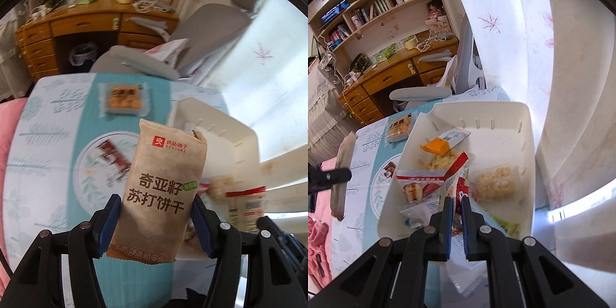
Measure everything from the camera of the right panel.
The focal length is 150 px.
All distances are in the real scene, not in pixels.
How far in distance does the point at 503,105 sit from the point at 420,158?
219mm

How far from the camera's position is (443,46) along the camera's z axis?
0.793 m

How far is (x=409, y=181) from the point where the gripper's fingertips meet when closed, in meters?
0.143

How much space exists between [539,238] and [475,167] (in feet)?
0.678

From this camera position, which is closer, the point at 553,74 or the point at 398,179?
the point at 553,74

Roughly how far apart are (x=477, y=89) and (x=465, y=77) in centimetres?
9.3

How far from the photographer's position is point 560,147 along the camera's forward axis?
170 millimetres

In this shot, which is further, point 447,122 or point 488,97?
point 488,97

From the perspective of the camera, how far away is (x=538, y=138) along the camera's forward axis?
0.257m

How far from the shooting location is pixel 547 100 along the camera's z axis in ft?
0.588

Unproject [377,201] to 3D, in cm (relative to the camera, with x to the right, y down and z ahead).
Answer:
(-22.9, 12.7, 33.0)

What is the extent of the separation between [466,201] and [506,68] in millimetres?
416

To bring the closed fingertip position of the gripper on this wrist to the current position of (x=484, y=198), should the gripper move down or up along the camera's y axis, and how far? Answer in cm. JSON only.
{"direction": "down", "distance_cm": 3.9}

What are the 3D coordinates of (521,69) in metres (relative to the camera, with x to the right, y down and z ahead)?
(0.161, -0.230, 0.319)

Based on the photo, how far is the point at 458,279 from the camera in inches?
4.81

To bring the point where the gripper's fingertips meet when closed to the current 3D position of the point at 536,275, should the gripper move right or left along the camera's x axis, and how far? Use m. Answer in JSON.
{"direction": "right", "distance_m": 0.038}

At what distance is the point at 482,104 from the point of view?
31.1 cm

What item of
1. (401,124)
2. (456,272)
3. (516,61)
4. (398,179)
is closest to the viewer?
(456,272)

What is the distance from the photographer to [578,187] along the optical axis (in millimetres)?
132

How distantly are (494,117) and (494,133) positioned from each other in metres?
0.043

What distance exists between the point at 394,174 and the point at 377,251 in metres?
0.217

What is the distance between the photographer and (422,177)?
0.244m

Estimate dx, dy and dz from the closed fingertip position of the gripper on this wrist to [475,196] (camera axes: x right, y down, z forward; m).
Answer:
(0.029, 0.037, 0.141)

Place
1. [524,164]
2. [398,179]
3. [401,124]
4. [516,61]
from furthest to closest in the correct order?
[401,124] → [516,61] → [524,164] → [398,179]

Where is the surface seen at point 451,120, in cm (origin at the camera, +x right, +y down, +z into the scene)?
(-2.6, -8.9, 37.2)

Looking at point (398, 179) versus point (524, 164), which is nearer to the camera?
point (398, 179)

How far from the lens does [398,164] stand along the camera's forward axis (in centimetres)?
26.1
